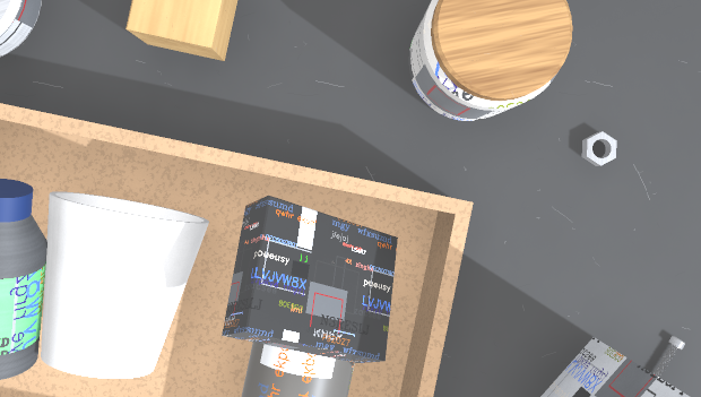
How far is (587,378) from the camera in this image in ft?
1.465

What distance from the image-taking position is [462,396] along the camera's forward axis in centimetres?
48.2

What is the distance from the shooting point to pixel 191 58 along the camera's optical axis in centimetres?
47.5

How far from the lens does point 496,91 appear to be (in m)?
0.366

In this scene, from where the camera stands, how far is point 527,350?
48.2cm

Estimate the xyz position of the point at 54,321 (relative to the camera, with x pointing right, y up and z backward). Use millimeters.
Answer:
(-156, -65, -403)

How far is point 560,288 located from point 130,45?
1.041 ft

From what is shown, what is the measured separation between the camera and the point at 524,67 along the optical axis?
366mm

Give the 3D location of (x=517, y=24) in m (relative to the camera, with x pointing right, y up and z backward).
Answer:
(0.084, 0.087, -0.366)

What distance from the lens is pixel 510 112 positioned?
47.8 cm

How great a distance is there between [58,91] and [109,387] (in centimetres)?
18.9

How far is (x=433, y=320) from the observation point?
15.96 inches

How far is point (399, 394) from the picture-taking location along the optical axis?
479 mm

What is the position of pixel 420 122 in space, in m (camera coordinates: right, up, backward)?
(0.045, 0.049, -0.478)
